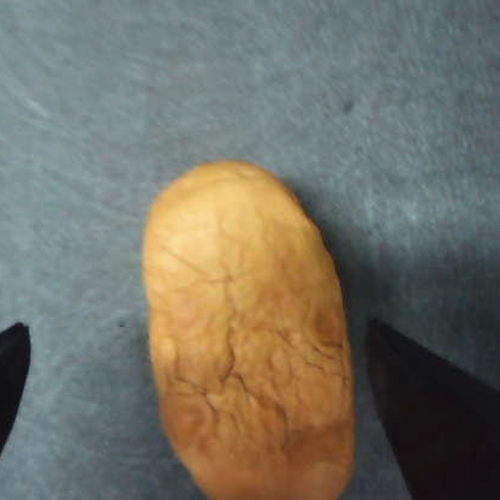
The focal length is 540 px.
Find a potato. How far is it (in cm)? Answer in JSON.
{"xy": [249, 344], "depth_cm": 13.2}
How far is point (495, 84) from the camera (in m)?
0.17
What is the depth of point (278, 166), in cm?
16.9
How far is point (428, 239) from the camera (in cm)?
16.9
